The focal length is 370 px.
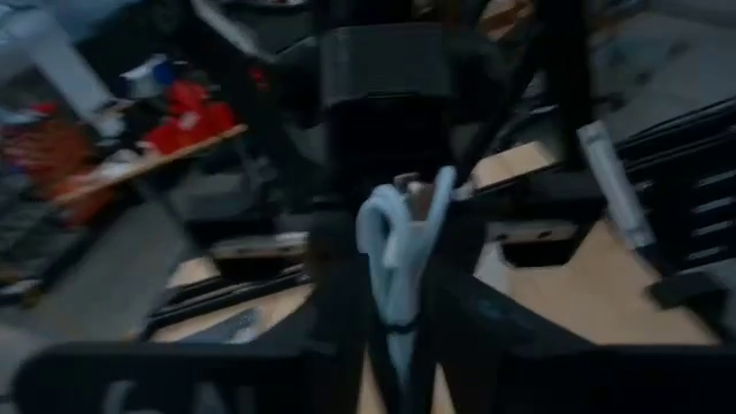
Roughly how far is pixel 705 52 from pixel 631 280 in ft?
9.139

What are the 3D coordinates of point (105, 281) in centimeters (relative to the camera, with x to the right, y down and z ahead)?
(-214.9, 57.3, 298.4)

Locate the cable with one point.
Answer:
(397, 248)

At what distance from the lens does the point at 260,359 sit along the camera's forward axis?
34 mm

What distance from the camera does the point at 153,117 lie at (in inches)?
94.66

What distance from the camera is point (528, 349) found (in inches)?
2.27

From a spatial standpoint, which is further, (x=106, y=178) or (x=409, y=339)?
(x=106, y=178)

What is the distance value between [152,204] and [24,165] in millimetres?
1197

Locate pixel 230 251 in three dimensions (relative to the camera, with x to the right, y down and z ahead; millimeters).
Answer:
(-66, 19, 175)

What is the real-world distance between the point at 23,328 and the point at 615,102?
4519mm

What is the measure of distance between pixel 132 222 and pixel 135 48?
2028 millimetres

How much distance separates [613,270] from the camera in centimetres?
40.0

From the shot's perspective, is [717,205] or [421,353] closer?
[421,353]

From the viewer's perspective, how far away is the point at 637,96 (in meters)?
2.170

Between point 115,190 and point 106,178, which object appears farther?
point 115,190

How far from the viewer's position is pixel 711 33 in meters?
2.404

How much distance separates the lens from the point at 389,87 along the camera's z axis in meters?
0.137

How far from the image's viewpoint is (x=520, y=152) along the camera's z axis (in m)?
0.641
